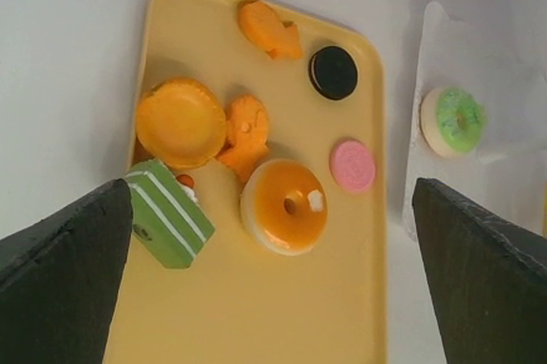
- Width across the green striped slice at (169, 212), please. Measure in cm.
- Around 4.0 cm across.
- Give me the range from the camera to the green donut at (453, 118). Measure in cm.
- I'd estimate 50.1 cm.
